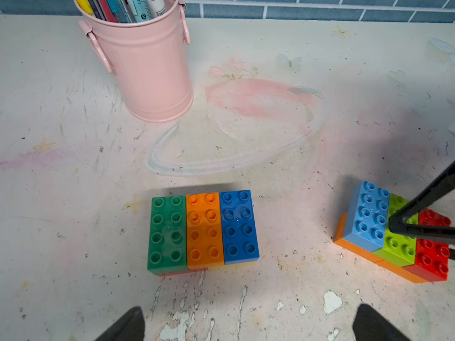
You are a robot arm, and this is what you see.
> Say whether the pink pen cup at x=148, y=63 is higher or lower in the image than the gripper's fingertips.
The pink pen cup at x=148, y=63 is higher in the image.
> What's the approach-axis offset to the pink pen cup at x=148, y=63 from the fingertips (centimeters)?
Still 19.2 centimeters.
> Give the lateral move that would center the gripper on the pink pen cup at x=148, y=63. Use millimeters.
Around 106 millimeters to the left.
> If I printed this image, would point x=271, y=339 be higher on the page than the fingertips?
No.
